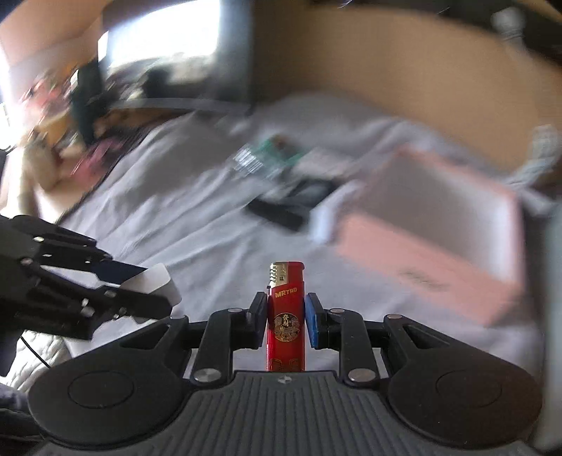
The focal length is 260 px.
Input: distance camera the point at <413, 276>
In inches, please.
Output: 9.6
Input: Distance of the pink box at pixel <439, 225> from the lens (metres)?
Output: 0.334
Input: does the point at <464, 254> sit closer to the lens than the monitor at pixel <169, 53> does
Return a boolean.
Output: true
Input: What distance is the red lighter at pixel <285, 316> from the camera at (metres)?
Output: 0.119
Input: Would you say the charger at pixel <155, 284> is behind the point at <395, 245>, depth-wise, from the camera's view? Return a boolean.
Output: false
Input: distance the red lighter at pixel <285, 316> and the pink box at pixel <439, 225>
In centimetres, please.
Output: 31.7
